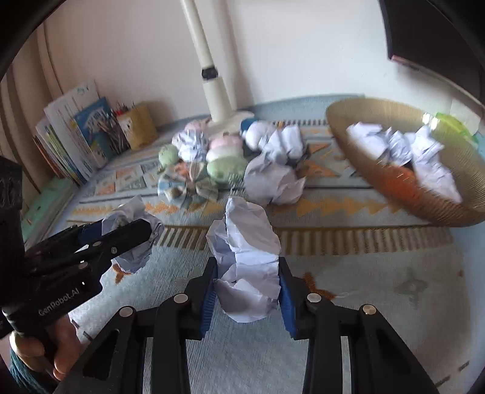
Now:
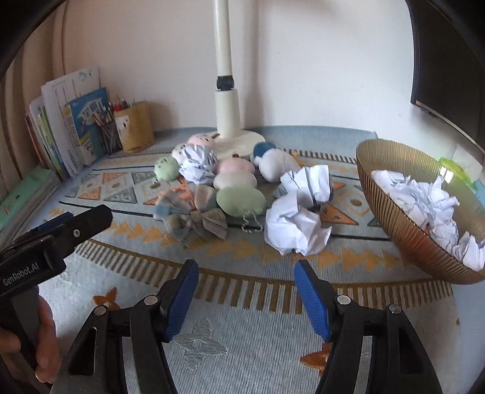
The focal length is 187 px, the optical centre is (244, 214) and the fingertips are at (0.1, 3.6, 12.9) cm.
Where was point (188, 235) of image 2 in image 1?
[185, 201]
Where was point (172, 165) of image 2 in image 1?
[172, 151]
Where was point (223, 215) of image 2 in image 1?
[214, 183]
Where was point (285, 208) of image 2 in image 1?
[255, 164]
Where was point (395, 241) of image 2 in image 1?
[377, 188]
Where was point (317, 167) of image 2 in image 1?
[287, 129]
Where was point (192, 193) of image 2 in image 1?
[188, 169]
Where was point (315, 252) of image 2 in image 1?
[290, 200]
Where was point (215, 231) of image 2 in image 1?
[207, 195]
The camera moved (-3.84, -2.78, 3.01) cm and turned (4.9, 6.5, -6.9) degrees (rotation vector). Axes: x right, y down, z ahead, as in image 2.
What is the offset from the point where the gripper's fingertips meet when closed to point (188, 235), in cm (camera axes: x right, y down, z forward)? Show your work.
Match in image 1: (185, 201)
Lens distortion: small
Corrected for the turn = (185, 201) rotated by (-4.9, -6.5, 6.9) degrees = (162, 208)
Shift in y = 208 - 235 = -27 px
Pixels from centre = 208 - 214 = -6 px
Depth = (focal length * move down - pixels from centre * move ahead) / shift = (187 * (-2.78) - (-6) * 3.01) / (-27) = (-519.86 - (-18.06)) / (-27) = -501.8 / (-27) = 18.6 cm
Right of the camera = (x - centre x) * depth / focal length = (188 - 244) * 18.6 / 187 = -5.6 cm
Down from the camera = (y - centre y) * depth / focal length = (235 - 214) * 18.6 / 187 = 2.1 cm
From the fingertips = (right, down, depth) - fingertips = (-5.6, 2.1, 18.6) - (0.1, 3.6, 12.9) = (-5.7, -1.5, 5.7) cm
Would the fingertips close on that exact spot? no
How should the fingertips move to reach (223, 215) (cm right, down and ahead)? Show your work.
Match in image 1: (214, 183)
Lens distortion: small
Corrected for the turn = (214, 183) rotated by (-4.9, -6.5, 6.9) degrees = (195, 194)
Shift in x = 195 - 223 = -28 px
Pixels from centre = 195 - 244 = -49 px
Depth = (focal length * move right - pixels from centre * move ahead) / shift = (187 * (-3.84) - (-49) * 3.01) / (-28) = (-718.08 - (-147.49)) / (-28) = -570.59 / (-28) = 20.4 cm
Right of the camera = (x - centre x) * depth / focal length = (223 - 244) * 20.4 / 187 = -2.3 cm
Down from the camera = (y - centre y) * depth / focal length = (215 - 214) * 20.4 / 187 = 0.1 cm
From the fingertips = (right, down, depth) - fingertips = (-2.3, 0.1, 20.4) - (0.1, 3.6, 12.9) = (-2.4, -3.5, 7.5) cm
Would the fingertips close on that exact spot? no
